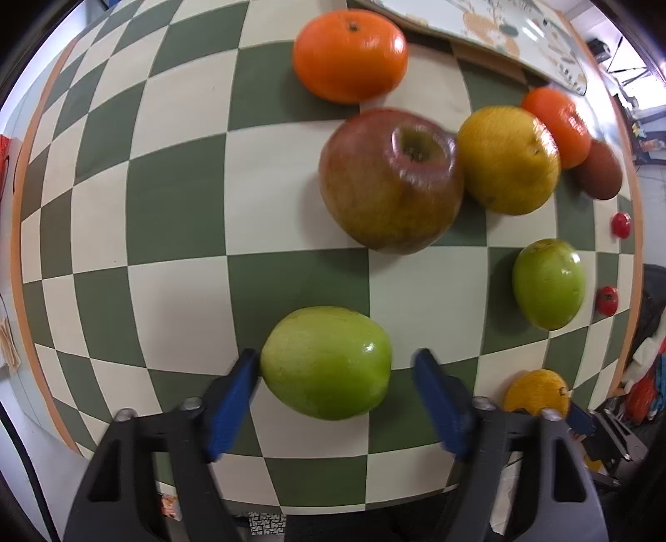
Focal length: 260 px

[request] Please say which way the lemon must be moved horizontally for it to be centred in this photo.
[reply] Left.
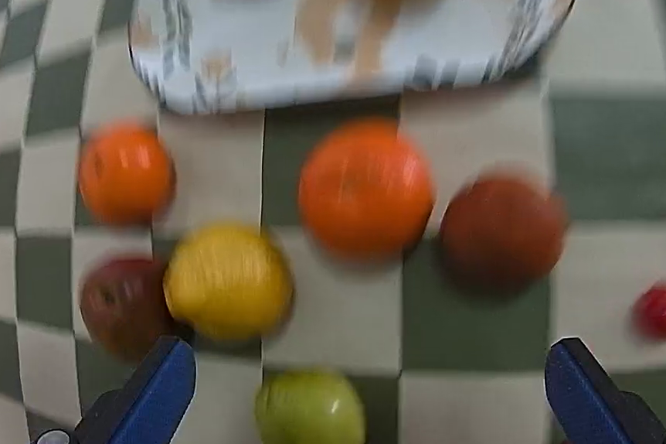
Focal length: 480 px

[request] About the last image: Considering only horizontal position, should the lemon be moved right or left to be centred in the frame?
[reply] Right.
